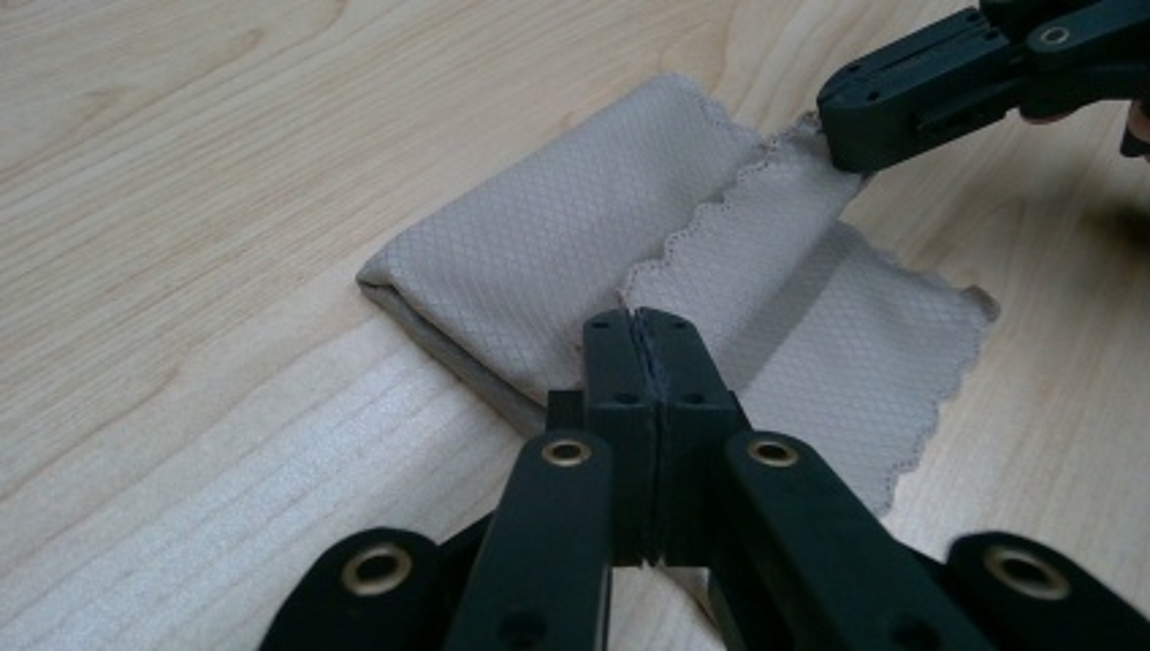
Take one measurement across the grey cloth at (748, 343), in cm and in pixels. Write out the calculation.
Physical size: about 12.4 cm
Endpoints: (531, 158), (899, 471)
Size in pixels = sqrt((899 - 531)^2 + (471 - 158)^2) = 483 px
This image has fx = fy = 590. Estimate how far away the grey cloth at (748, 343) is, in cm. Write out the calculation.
Distance = focal length * physical size / size in pixels = 590 * 12.4 / 483 = 15.1 cm
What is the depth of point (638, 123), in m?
0.175
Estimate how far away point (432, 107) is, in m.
0.190
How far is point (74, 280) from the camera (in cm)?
14.2
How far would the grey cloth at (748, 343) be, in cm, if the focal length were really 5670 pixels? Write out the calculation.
Distance = focal length * physical size / size in pixels = 5670 * 12.4 / 483 = 145.6 cm
